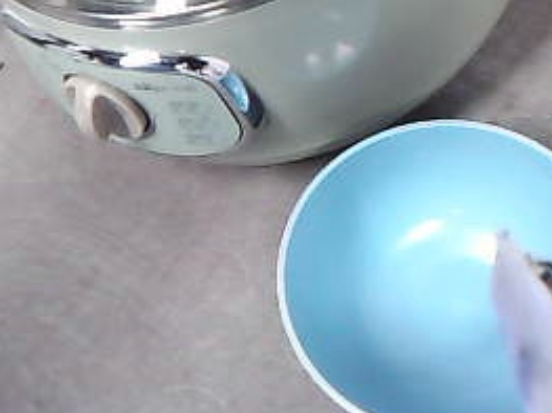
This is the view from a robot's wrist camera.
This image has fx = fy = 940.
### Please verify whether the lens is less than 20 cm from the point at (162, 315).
no

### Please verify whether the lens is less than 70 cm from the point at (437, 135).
yes

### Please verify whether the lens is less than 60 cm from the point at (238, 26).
yes

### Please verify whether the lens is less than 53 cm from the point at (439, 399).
yes

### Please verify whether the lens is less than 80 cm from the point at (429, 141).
yes

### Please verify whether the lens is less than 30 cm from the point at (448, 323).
no

